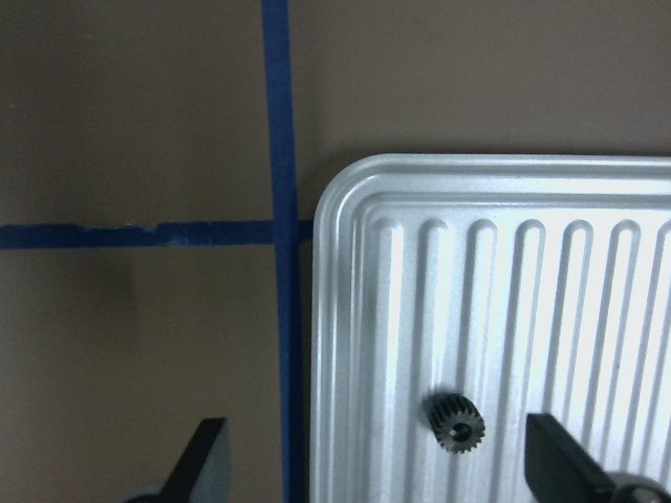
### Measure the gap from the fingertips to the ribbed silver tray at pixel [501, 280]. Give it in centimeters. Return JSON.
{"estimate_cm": 8.7}

